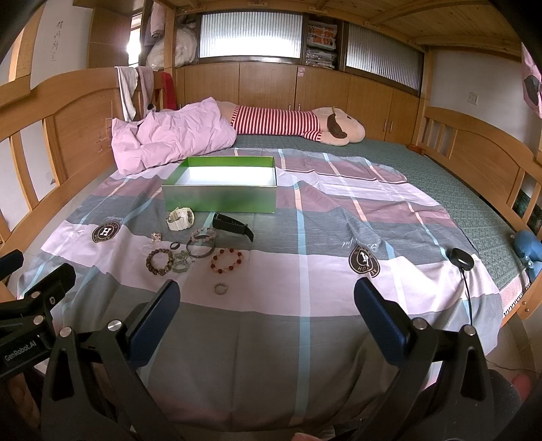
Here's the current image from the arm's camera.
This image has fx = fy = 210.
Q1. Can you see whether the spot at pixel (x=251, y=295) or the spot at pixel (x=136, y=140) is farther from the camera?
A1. the spot at pixel (x=136, y=140)

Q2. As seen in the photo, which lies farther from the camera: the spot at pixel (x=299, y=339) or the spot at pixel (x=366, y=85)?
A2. the spot at pixel (x=366, y=85)

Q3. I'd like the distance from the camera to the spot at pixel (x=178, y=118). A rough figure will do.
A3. 77 cm

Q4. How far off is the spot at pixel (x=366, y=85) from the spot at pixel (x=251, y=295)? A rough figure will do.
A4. 155 cm

